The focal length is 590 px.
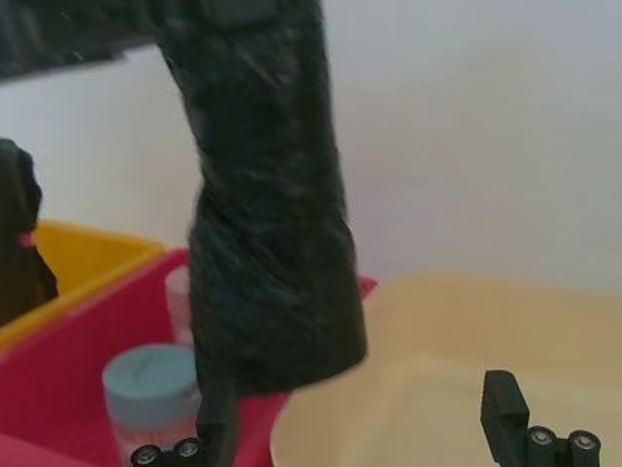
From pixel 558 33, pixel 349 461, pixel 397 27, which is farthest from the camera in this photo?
pixel 397 27

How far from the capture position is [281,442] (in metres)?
0.27

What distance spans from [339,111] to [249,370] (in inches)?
12.94

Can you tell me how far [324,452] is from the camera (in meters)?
0.33

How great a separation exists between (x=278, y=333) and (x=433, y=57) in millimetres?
320

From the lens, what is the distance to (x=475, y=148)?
46.4cm

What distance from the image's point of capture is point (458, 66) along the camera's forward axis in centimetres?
44.7

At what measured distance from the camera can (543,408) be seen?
39.7 cm

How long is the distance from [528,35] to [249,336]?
333 mm

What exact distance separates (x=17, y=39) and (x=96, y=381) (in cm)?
29.9

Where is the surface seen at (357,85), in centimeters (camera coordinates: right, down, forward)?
(3.8, -12.0, 48.3)

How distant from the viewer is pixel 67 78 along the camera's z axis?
23.38 inches

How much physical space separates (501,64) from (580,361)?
22.5cm

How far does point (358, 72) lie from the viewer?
18.86 inches

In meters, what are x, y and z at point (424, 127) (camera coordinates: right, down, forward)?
(0.091, -0.085, 0.474)

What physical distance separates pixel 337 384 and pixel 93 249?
276mm

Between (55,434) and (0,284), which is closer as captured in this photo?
(55,434)

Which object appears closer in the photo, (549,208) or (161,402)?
(161,402)

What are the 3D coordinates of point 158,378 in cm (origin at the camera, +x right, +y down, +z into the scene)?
(-7.5, 7.2, 29.0)

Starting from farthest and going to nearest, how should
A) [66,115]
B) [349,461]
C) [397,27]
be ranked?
[66,115]
[397,27]
[349,461]

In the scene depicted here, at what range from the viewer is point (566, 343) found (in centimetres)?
40.8

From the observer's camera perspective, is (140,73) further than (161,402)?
Yes

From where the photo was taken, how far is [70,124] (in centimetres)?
61.2
